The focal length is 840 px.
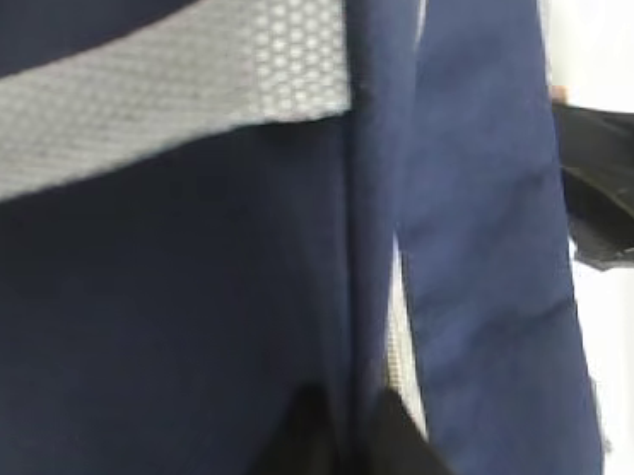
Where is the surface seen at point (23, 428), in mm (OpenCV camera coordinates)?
(-46, 30, 133)

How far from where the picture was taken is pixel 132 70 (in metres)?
0.107

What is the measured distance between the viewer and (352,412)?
4.18 inches

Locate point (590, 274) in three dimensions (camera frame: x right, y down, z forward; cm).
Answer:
(17.2, 2.3, 52.8)

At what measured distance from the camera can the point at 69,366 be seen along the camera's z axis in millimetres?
132

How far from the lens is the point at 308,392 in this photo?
4.69 inches

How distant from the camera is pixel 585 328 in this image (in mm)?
530

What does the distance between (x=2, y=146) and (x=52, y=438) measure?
1.93 inches

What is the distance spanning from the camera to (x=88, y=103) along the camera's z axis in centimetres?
10.8

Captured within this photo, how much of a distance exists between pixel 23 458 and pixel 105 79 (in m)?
0.063

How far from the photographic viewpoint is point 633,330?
1.855ft

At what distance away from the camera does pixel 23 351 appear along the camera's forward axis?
0.132m

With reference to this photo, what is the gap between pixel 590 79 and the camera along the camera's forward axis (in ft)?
1.692

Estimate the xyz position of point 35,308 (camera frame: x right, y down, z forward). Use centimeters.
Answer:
(-4.4, 1.1, 13.1)
